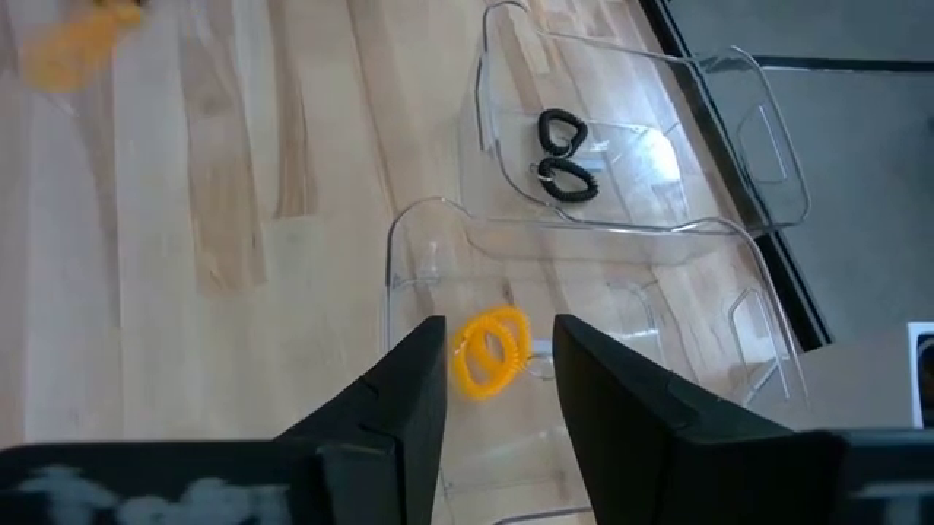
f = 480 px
Would nudging the black spring keychain near (556,162) a little to the left in the camera's view make the gap between the black spring keychain near (556,162) and the gripper smaller or larger? Smaller.
Turn the image upside down: which of the orange spring keychain near (501,323) or the black spring keychain near (556,162) would now appear lower? The black spring keychain.
Moving your eyes downward from the top of the picture, which do you hit first: the black spring keychain near (556,162) or the orange spring keychain near (501,323)? The black spring keychain.
